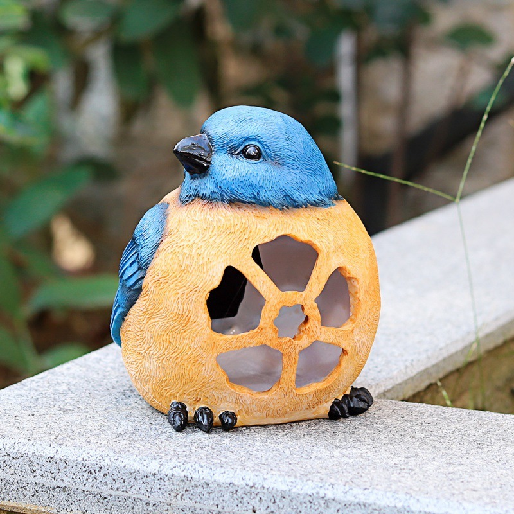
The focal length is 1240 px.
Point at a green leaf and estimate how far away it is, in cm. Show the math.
Location: (76, 293)
Endpoints: (29, 301), (117, 287)
Size in the image = √((117 − 29)² + (301 − 287)²) = 89 px
Physical size ≈ 7.4 cm
Depth = focal length × physical size ÷ size in the image = 1240 × 7.4 ÷ 89 = 103.1 cm
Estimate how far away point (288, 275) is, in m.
0.689
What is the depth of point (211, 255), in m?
0.624
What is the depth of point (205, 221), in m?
0.631
